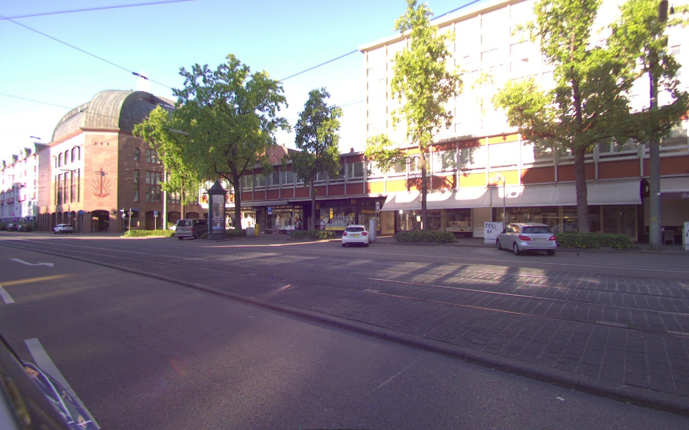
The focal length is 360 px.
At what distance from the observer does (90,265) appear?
485 inches

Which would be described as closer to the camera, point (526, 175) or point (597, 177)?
point (597, 177)

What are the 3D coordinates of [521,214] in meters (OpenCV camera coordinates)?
(16.32, 0.06, 32.01)

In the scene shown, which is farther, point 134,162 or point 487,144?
point 134,162

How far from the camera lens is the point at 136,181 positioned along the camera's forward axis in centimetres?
6009

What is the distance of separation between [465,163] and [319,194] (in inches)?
586

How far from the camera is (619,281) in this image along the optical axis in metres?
8.13

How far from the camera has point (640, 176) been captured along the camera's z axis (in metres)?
21.6

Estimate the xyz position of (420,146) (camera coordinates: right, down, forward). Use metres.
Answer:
(5.85, -4.69, 25.61)

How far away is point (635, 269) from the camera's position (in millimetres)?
11597

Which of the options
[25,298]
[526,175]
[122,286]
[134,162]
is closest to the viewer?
[25,298]

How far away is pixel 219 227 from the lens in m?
32.2

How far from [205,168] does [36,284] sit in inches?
1019

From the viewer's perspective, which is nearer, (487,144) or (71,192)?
(487,144)

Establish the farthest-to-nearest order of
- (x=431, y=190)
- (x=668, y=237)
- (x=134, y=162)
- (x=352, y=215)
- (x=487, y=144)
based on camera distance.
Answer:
(x=134, y=162) > (x=352, y=215) > (x=431, y=190) > (x=487, y=144) > (x=668, y=237)

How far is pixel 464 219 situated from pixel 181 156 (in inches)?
1270

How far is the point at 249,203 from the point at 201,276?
1407 inches

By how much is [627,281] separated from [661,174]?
14.2m

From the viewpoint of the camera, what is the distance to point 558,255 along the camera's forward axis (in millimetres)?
17433

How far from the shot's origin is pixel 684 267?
13.2 m

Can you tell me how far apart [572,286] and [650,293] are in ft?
4.03

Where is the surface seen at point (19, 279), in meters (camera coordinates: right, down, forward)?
(-8.32, 1.67, 9.33)

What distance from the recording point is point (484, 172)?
27283 millimetres
